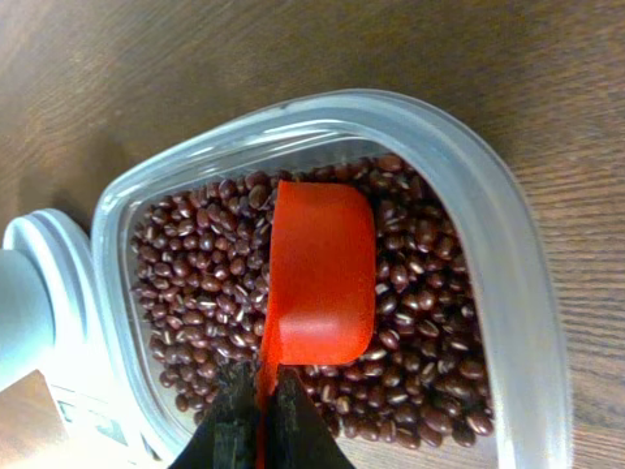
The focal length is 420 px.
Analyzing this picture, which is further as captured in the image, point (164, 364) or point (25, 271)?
point (25, 271)

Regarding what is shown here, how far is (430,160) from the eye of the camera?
0.269 feet

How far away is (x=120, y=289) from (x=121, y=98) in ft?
0.516

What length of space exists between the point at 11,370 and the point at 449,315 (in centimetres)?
30.7

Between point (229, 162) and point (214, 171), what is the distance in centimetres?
1.1

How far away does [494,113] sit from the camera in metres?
0.141

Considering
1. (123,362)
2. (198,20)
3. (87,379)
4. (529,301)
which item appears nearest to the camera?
(529,301)

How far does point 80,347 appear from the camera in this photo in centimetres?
30.7

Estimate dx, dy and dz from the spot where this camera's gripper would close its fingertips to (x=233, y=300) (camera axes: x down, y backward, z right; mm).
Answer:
(-11, -57, -19)

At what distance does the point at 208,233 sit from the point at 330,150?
59 millimetres

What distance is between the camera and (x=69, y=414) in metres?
0.388

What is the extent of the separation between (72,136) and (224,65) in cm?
18.8

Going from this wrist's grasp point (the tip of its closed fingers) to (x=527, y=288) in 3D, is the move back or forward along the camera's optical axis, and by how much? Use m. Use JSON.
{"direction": "back", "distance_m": 0.017}

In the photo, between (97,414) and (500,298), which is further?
(97,414)

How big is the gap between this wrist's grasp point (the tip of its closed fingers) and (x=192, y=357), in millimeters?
84

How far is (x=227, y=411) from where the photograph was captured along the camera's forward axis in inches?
2.75

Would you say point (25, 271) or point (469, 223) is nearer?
point (469, 223)

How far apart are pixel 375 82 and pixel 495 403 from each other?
0.395 feet

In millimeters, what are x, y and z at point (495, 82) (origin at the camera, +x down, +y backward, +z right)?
(-48, -139, 57)

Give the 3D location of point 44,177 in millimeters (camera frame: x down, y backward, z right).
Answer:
(-53, -368, -249)

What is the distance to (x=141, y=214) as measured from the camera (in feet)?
0.534

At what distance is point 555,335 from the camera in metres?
0.080

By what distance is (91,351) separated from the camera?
0.311 m

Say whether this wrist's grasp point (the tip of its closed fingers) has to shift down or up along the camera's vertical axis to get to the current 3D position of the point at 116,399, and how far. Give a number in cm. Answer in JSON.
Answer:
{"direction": "down", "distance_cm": 8.8}

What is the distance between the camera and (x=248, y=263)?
0.479 feet

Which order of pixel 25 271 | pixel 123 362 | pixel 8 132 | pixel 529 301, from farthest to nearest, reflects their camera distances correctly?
pixel 8 132 → pixel 25 271 → pixel 123 362 → pixel 529 301

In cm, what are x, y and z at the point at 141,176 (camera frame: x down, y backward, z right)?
(-2.1, -14.5, -6.1)
